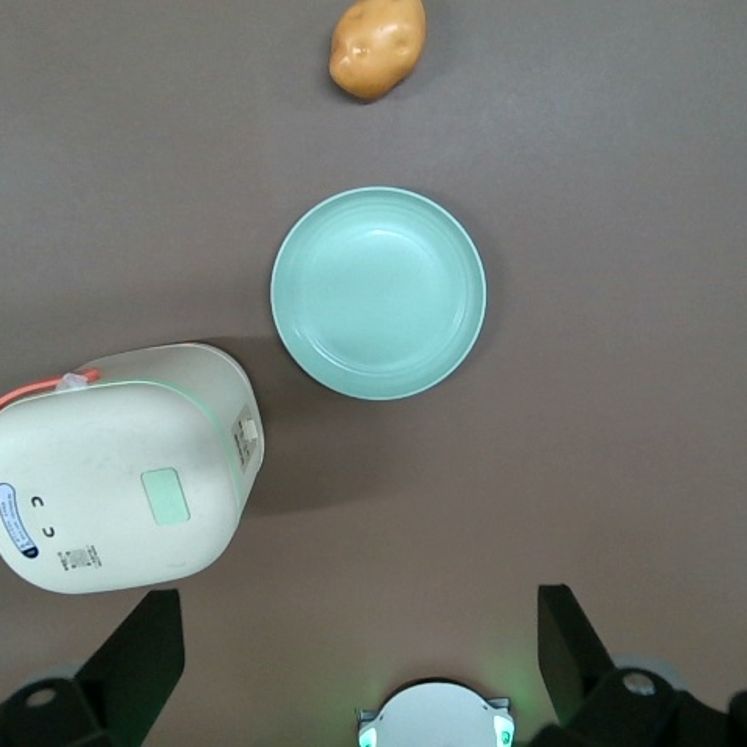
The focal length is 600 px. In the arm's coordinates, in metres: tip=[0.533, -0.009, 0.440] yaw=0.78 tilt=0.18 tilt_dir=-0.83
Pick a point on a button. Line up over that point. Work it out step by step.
Button: pixel (163, 485)
Where the gripper would land: (396, 290)
Gap right in the picture ≈ -0.168 m
Gap up in the picture ≈ -0.106 m
Picture right, in the arm's axes = (cos(yaw), sin(yaw)) = (cos(0.78), sin(0.78)) = (0.711, 0.703)
Picture up, in the arm's axes = (-sin(yaw), cos(yaw)) = (-0.703, 0.711)
Move = gap right * picture right + gap up * picture up = -0.168 * (0.711, 0.703) + (-0.106) * (-0.703, 0.711) = (-0.045, -0.193) m
Target = tip + move = (0.533, -0.009) + (-0.045, -0.193) = (0.488, -0.202) m
Length of the move = sqrt((-0.045)^2 + (-0.193)^2) = 0.198 m
Lined up before moving (within 0.02 m)? 0.198 >= 0.02, so no
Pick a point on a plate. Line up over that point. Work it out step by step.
Plate: pixel (377, 274)
Where the gripper would land: (396, 290)
Gap right in the picture ≈ -0.018 m
Gap up in the picture ≈ 0.016 m
Picture right, in the arm's axes = (cos(yaw), sin(yaw)) = (cos(0.78), sin(0.78)) = (0.711, 0.703)
Picture up, in the arm's axes = (-sin(yaw), cos(yaw)) = (-0.703, 0.711)
Move = gap right * picture right + gap up * picture up = -0.018 * (0.711, 0.703) + 0.016 * (-0.703, 0.711) = (-0.024, -0.001) m
Target = tip + move = (0.533, -0.009) + (-0.024, -0.001) = (0.509, -0.010) m
Length of the move = sqrt((-0.024)^2 + (-0.001)^2) = 0.024 m
Lined up before moving (within 0.02 m)? 0.024 >= 0.02, so no
